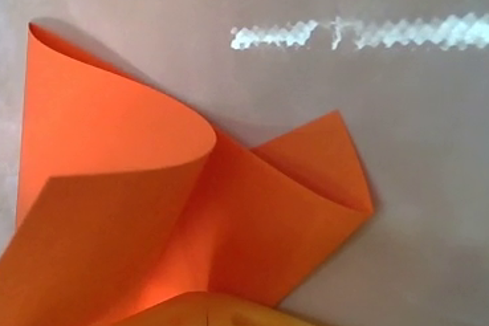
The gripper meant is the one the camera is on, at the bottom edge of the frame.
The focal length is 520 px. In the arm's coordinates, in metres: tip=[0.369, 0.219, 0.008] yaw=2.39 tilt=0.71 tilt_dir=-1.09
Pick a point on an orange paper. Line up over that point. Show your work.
Orange paper: at (145, 207)
Where the gripper would land: (212, 317)
Offset right in the image: about 0.000 m
Offset up in the image: about 0.026 m
Image right, in the arm's axes = (cos(yaw), sin(yaw)) = (cos(2.39), sin(2.39)) = (-0.731, 0.683)
Image up, in the arm's axes = (-sin(yaw), cos(yaw)) = (-0.683, -0.731)
Move = offset right * image right + offset up * image up = 0.000 * (-0.731, 0.683) + 0.026 * (-0.683, -0.731) = (-0.018, -0.019) m
New position = tip + move = (0.369, 0.219) + (-0.018, -0.019) = (0.351, 0.200) m
Distance to move = sqrt((-0.018)^2 + (-0.019)^2) = 0.026 m
Lined up already (within 0.02 m)? 0.026 >= 0.02, so no
